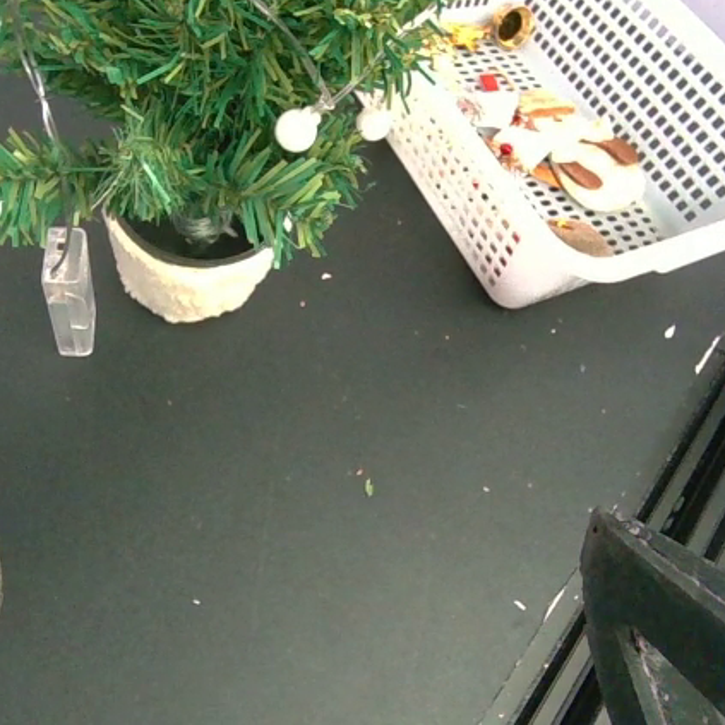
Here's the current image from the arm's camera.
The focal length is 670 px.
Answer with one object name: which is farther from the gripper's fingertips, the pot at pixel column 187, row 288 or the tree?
the pot
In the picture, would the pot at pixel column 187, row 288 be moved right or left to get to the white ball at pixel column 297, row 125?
right
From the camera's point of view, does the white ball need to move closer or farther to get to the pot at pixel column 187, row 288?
farther
